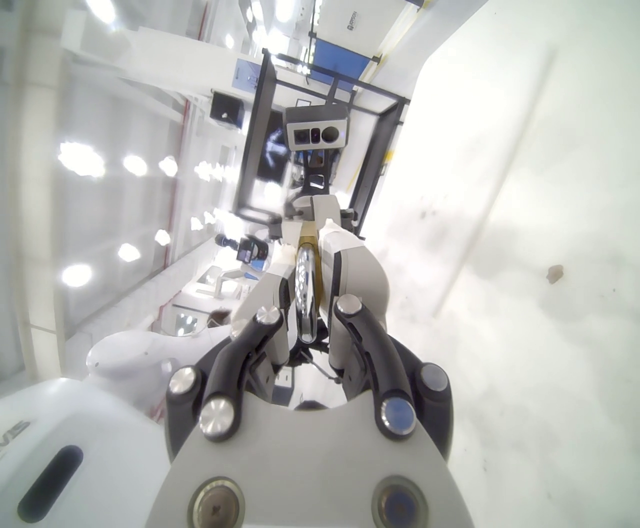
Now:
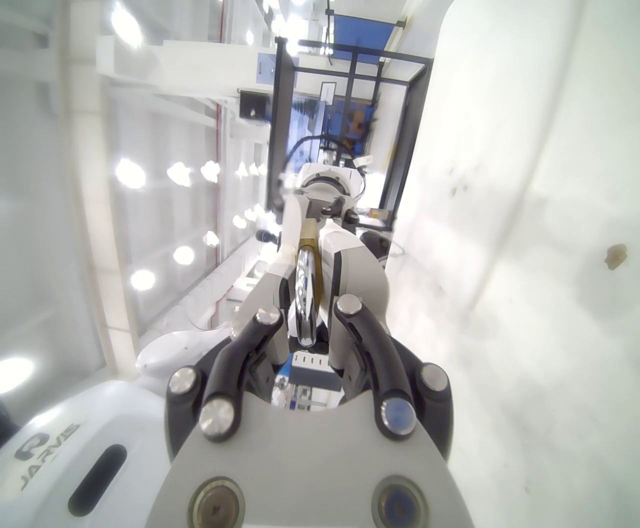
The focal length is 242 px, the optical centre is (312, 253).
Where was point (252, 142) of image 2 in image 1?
[219, 144]
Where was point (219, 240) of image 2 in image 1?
[171, 240]
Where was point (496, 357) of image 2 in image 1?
[456, 356]
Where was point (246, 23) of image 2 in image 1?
[227, 27]
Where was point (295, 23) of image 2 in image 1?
[276, 37]
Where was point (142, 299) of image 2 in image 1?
[73, 297]
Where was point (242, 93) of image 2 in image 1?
[215, 94]
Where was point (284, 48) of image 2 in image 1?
[270, 59]
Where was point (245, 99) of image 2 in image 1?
[218, 101]
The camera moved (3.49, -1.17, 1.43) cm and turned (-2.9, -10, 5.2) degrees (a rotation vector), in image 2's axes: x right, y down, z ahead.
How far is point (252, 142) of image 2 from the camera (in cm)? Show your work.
In image 1: (219, 144)
Lens distortion: small
Without the rotation = (219, 144) rotated by (2.9, 10, -5.2) degrees = (254, 142)
Disparity in x = 254 − 252 = 2 px, too small to triangulate
Depth ≈ 540.0 cm
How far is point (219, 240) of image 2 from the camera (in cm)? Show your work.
In image 1: (171, 240)
Lens distortion: small
Without the rotation = (171, 240) rotated by (2.9, 10, -5.2) degrees = (221, 239)
Disparity in x = 221 − 219 = 2 px, too small to triangulate
Depth ≈ 568.7 cm
